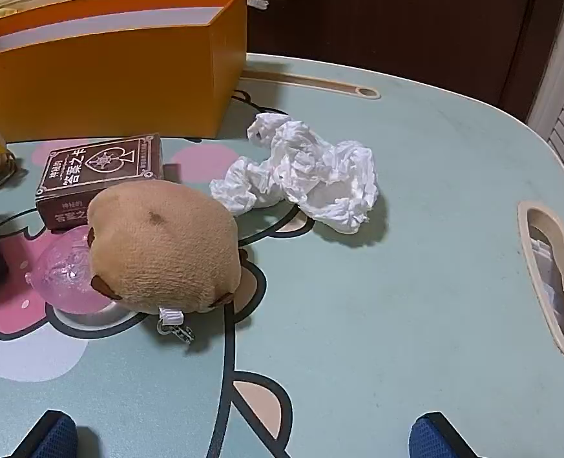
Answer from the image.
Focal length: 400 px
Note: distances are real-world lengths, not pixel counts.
[INFO] the point at (x=383, y=420) to the point at (x=522, y=329) straight line: 7.7 cm
[INFO] extra camera distance the point at (x=504, y=125) compared to the point at (x=383, y=420): 15.7 cm
[INFO] depth to the point at (x=379, y=134): 22.3 cm
[INFO] the point at (x=369, y=31) distance to camera: 72.2 cm
[INFO] farther one between the point at (x=544, y=131) and the point at (x=522, y=329): the point at (x=544, y=131)
[INFO] true distance the point at (x=379, y=134) to the point at (x=544, y=131): 68.8 cm
[INFO] distance camera to the point at (x=344, y=340): 13.0 cm
